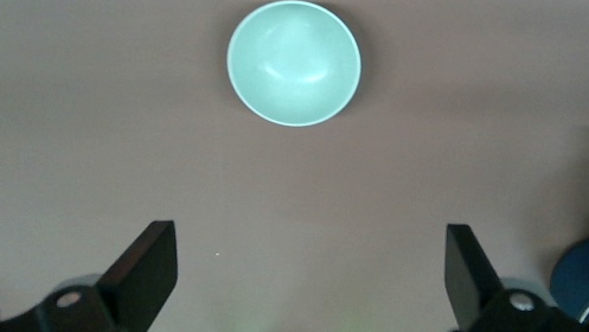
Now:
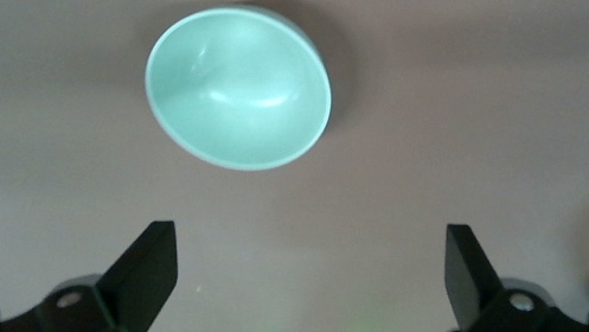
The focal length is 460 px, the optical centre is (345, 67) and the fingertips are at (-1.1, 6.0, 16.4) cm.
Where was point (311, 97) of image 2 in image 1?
[343, 76]
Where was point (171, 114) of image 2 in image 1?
[238, 77]
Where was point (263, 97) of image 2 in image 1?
[305, 75]
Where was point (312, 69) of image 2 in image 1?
[349, 53]
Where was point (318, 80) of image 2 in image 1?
[352, 62]
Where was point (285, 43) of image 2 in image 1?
[330, 33]
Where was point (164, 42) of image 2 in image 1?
[248, 20]
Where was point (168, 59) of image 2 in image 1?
[248, 34]
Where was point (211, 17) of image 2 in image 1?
[285, 5]
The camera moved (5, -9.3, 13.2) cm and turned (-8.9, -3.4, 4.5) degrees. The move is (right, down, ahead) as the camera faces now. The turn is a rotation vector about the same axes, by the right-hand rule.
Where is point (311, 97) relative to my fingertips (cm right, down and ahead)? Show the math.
Match in image 1: (343, 76)
Lens distortion: small
Corrected for the turn = (343, 76) rotated by (8.9, 3.4, -4.5) degrees = (368, 3)
Parallax in y = 3 - 97 = -94 px
Pixels from centre = 3 - 67 = -64 px
Depth = (focal length * move down - pixels from centre * move ahead) / parallax = (460 * (-9.3) - (-64) * 13.2) / (-94) = (-4278 - (-844.8)) / (-94) = -3433.2 / (-94) = 36.5 cm
Right of the camera = (x - centre x) * depth / focal length = (311 - 345) * 36.5 / 460 = -2.7 cm
Down from the camera = (y - centre y) * depth / focal length = (97 - 67) * 36.5 / 460 = 2.4 cm
Offset = (right, down, depth) - fingertips = (-2.7, 2.4, 36.5) - (-1.1, 6.0, 16.4) = (-1.6, -3.6, 20.1) cm
Between the fingers? no
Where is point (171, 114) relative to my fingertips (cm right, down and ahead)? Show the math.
Match in image 1: (238, 77)
Lens distortion: small
Corrected for the turn = (238, 77) rotated by (8.9, 3.4, -4.5) degrees = (264, 13)
Parallax in y = 13 - 114 = -101 px
Pixels from centre = 13 - 67 = -54 px
Depth = (focal length * move down - pixels from centre * move ahead) / parallax = (460 * (-9.3) - (-54) * 13.2) / (-101) = (-4278 - (-712.8)) / (-101) = -3565.2 / (-101) = 35.3 cm
Right of the camera = (x - centre x) * depth / focal length = (171 - 345) * 35.3 / 460 = -13.4 cm
Down from the camera = (y - centre y) * depth / focal length = (114 - 67) * 35.3 / 460 = 3.6 cm
Offset = (right, down, depth) - fingertips = (-13.4, 3.6, 35.3) - (-1.1, 6.0, 16.4) = (-12.3, -2.4, 18.9) cm
Between the fingers? no
